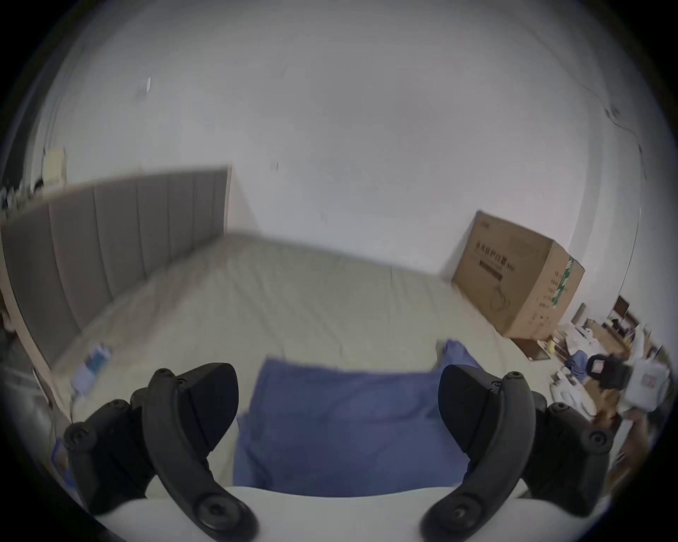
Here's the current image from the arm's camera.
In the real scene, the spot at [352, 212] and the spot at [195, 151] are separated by 107.2cm, point to point.
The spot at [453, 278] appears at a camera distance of 124.2cm.
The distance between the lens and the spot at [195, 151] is 88.5cm.
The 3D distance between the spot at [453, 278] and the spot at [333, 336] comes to 108.2cm.
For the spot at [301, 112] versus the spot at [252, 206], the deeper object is the spot at [252, 206].
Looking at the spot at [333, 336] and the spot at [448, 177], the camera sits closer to the spot at [333, 336].
